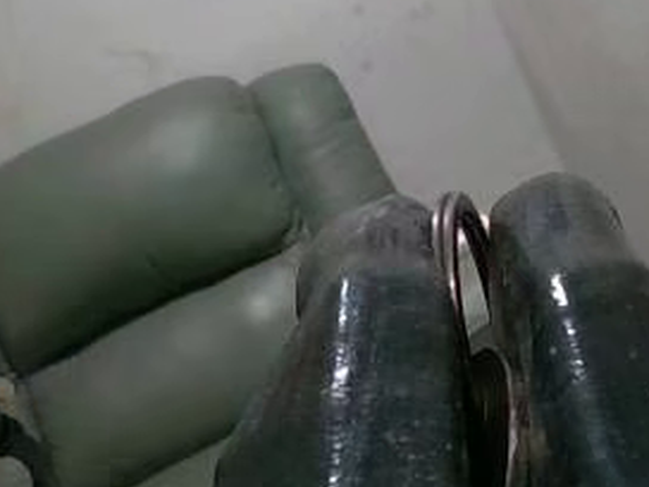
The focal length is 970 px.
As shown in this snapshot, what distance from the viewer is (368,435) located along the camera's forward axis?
0.203ft

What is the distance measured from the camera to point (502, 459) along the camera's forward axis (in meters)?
0.073

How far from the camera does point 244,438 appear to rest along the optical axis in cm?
7.0

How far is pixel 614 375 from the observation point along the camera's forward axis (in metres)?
0.066

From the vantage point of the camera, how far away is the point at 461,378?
6.8cm

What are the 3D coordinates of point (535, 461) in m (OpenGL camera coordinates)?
(0.015, -0.015, -0.068)

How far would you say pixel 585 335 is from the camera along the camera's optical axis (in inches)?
2.73

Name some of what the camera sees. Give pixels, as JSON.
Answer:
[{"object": "thin metal key ring", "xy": [461, 218]}]

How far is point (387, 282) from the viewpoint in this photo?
7.4cm

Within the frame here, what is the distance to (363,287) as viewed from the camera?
7.4cm

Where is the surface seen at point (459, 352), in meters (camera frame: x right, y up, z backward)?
(0.010, -0.008, -0.069)
